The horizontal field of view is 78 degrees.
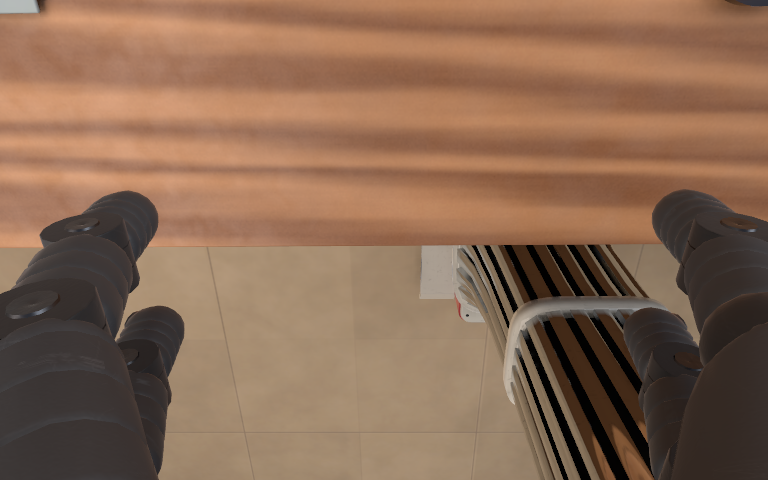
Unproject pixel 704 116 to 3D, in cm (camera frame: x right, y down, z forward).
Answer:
(30.1, -11.6, 44.3)

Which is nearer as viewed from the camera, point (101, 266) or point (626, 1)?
point (101, 266)

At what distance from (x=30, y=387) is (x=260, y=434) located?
1.980 meters

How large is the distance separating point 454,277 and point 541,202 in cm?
73.6

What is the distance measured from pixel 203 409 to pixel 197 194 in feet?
5.086

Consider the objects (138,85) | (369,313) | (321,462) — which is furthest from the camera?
(321,462)

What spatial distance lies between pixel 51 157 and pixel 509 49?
1.483ft

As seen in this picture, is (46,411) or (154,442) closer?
(46,411)

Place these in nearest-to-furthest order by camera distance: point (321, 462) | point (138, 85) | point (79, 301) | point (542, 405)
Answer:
point (79, 301), point (138, 85), point (542, 405), point (321, 462)

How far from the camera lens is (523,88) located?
0.434 m

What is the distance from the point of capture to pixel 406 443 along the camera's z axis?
1854 mm

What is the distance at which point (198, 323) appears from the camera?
63.18 inches

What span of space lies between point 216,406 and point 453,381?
892 millimetres

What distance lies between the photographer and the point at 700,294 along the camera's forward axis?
3.44 inches

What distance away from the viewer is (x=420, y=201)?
48.5cm

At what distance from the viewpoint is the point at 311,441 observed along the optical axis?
73.02 inches

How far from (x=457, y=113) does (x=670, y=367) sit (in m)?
0.363

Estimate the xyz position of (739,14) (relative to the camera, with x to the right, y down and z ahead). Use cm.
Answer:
(30.5, -19.3, 40.5)

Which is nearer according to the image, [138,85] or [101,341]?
[101,341]

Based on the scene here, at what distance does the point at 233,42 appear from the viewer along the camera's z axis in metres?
0.419

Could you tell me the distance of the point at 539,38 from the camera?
1.361 feet

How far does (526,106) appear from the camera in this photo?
441mm

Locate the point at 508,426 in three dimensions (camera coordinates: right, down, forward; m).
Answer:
(0.476, 0.714, 1.807)
